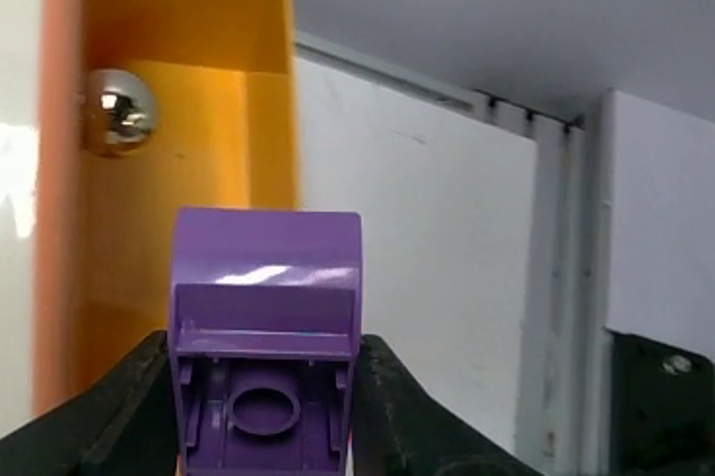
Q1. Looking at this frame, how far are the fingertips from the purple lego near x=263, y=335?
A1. 19 millimeters

